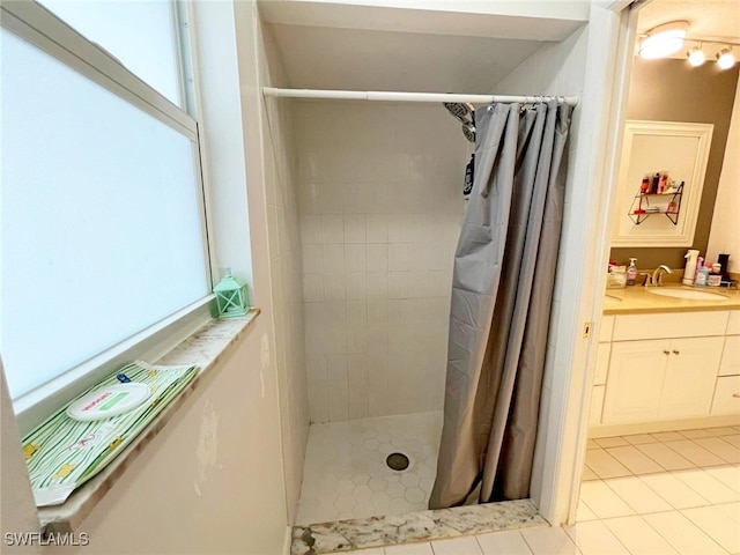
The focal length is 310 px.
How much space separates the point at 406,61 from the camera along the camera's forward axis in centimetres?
145

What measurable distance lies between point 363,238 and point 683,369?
6.75 ft

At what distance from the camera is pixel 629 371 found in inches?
70.9

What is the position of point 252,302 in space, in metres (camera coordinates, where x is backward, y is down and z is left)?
(-0.93, 0.07, 0.35)

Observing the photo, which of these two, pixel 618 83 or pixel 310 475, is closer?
pixel 618 83

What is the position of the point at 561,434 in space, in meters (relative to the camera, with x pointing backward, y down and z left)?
(-1.26, 0.63, -0.77)

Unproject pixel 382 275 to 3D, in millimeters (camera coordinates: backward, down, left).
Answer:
(-2092, -12, -81)

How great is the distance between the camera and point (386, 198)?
2.00 metres

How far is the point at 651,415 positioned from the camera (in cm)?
190

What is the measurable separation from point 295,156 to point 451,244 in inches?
44.8

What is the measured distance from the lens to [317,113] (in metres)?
1.86

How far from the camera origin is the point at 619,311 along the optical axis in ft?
5.57

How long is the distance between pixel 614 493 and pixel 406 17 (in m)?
2.28

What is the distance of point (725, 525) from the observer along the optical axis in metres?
1.36

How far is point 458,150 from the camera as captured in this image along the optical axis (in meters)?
2.03

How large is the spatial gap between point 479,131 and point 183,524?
56.9 inches

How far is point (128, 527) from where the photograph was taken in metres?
0.37

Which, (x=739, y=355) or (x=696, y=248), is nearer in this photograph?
(x=739, y=355)

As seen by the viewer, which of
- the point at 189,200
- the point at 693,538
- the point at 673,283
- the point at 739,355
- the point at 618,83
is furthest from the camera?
the point at 673,283

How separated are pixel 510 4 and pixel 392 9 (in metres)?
0.40

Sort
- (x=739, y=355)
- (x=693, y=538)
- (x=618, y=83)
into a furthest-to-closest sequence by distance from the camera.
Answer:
1. (x=739, y=355)
2. (x=693, y=538)
3. (x=618, y=83)

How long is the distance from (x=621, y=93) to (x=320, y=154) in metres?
1.43

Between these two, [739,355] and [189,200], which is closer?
[189,200]
